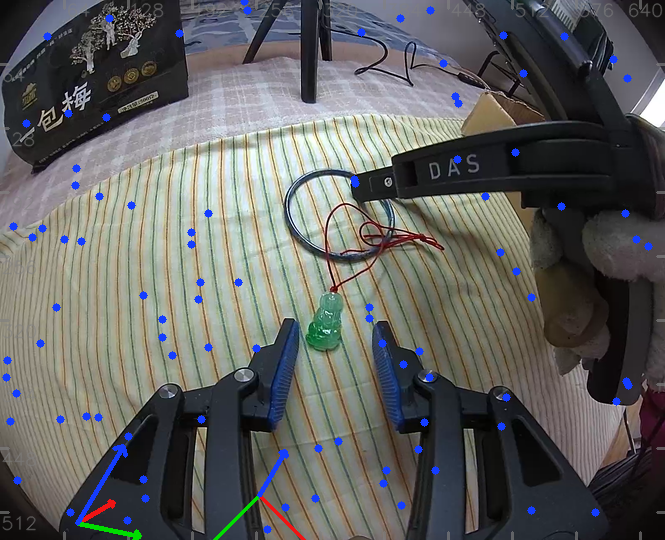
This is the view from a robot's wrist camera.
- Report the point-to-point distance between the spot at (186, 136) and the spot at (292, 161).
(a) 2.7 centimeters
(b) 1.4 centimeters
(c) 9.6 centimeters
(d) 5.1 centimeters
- c
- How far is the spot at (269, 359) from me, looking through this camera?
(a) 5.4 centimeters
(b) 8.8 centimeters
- b
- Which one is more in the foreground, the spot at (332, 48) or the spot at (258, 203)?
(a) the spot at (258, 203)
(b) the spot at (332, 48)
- a
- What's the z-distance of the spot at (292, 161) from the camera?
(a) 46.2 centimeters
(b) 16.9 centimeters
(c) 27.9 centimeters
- b
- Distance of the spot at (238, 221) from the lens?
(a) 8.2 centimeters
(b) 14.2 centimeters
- b
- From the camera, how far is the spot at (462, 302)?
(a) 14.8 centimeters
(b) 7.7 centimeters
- a
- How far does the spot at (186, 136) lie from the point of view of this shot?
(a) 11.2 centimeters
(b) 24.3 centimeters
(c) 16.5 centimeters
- c
